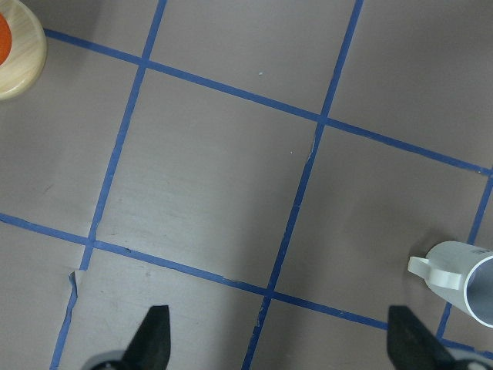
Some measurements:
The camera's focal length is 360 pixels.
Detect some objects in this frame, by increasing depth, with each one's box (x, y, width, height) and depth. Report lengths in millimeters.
- white mug: [407, 241, 86, 87]; 394 mm
- orange round object: [0, 13, 12, 52]; 402 mm
- cream plate: [0, 0, 47, 100]; 426 mm

